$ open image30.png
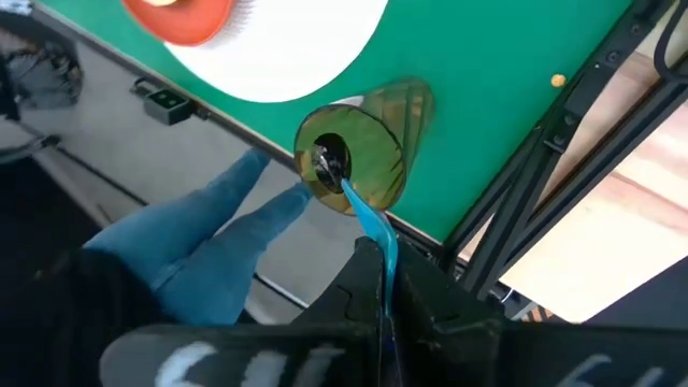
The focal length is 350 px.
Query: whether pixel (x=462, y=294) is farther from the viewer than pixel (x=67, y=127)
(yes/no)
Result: no
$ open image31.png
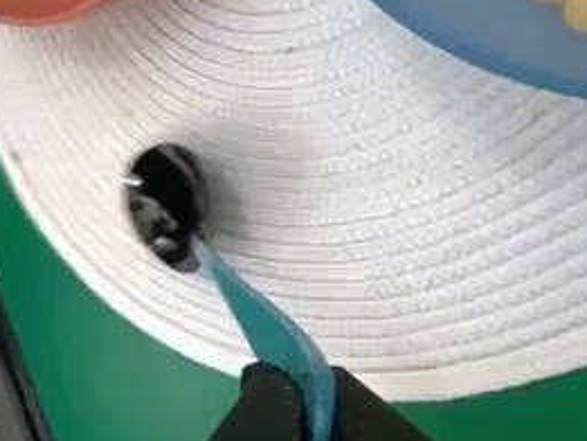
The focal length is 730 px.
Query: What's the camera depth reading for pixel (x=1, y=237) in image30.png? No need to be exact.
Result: 2.0m
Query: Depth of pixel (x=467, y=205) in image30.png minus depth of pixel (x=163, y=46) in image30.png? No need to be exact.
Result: -0.1m
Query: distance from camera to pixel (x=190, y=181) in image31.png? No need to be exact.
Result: 0.2m
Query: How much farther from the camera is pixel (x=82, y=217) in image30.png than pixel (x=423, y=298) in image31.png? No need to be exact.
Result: 2.2m
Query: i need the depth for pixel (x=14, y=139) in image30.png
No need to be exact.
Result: 2.2m
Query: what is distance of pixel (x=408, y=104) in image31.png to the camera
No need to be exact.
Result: 0.2m
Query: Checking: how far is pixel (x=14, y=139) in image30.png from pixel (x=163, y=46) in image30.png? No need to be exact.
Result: 2.5m
